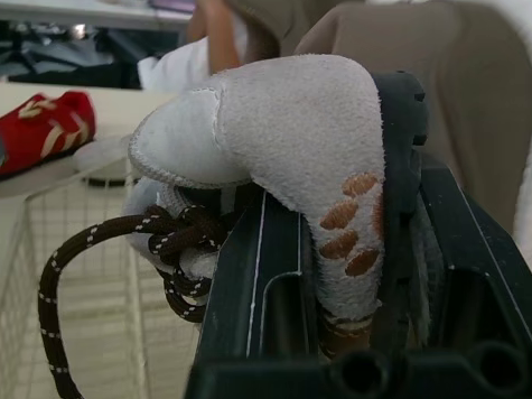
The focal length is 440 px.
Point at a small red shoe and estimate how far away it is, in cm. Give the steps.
Pixel: (45, 128)
Endpoints: (14, 110), (35, 166)
Size in the image = √((35 - 14)² + (166 - 110)²) = 60 px
Real size ≈ 6.9 cm
Distance from the camera = focal length × real size / size in the image = 440 × 6.9 / 60 = 50.6 cm
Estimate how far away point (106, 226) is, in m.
0.10
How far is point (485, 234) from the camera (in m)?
0.07
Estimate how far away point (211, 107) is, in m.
0.07
